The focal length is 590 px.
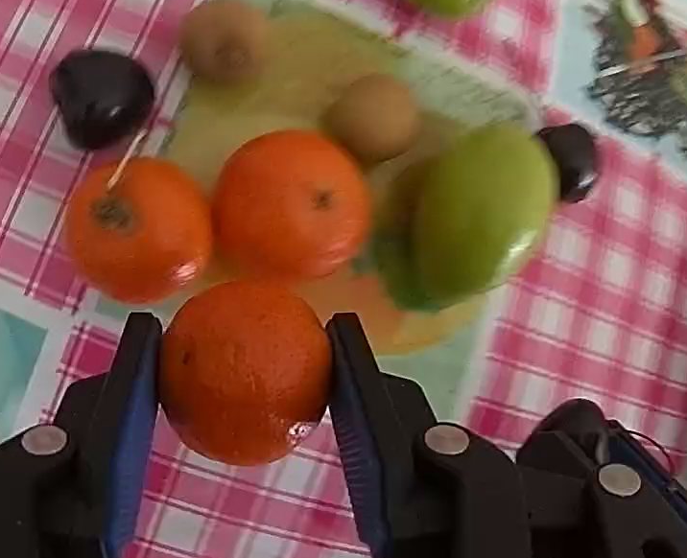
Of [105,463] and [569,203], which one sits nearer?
[105,463]

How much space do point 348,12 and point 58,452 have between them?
0.532ft

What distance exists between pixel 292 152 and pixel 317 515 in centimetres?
10.8

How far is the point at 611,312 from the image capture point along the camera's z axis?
209mm

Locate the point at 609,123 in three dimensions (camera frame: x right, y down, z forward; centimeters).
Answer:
(10.9, -5.7, 21.5)

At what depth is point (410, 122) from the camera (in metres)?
0.17

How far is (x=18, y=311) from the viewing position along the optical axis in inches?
5.79

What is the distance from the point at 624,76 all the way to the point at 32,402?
249 mm

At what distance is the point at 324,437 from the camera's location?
0.570ft

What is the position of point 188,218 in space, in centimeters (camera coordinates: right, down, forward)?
(-3.6, -1.4, 13.3)

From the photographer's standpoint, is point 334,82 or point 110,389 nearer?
point 110,389

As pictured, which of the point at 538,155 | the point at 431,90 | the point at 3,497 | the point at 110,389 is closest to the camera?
the point at 3,497

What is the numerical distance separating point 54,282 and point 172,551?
0.285ft

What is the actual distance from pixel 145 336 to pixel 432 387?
104 millimetres

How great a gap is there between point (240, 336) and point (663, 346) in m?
0.19

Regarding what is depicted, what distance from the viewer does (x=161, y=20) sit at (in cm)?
16.3

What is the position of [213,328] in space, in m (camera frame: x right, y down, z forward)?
(-0.025, 0.010, 0.111)

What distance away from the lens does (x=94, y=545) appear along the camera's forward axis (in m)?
0.07

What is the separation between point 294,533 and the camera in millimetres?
169

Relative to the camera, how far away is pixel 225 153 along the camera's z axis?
168 mm

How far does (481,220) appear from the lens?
158 mm

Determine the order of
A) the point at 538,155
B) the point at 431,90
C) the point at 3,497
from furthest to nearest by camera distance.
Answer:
1. the point at 431,90
2. the point at 538,155
3. the point at 3,497

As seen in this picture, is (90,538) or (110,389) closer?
(90,538)
